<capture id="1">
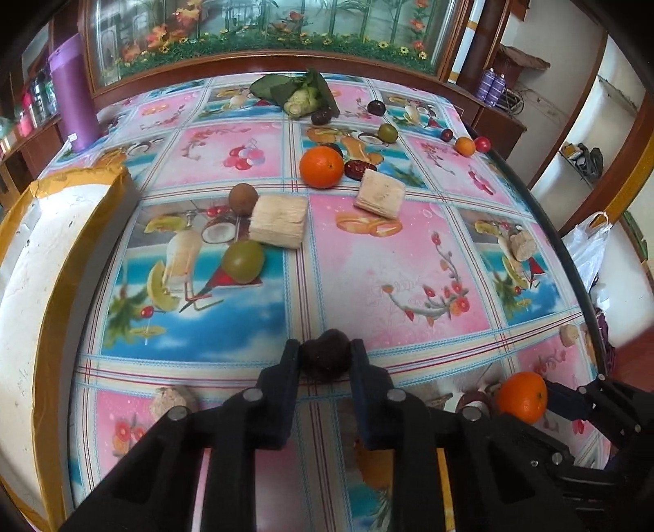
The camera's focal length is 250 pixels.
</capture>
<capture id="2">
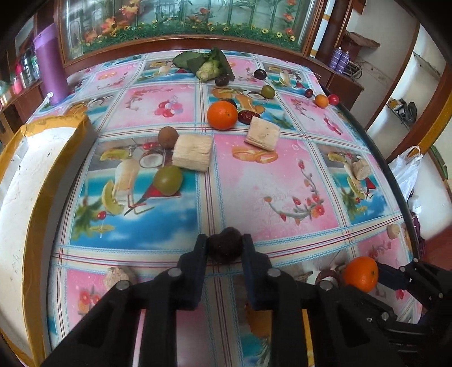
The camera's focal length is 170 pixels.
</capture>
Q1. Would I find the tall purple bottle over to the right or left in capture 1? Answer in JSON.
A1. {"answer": "right"}

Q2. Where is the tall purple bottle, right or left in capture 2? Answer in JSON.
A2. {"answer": "right"}

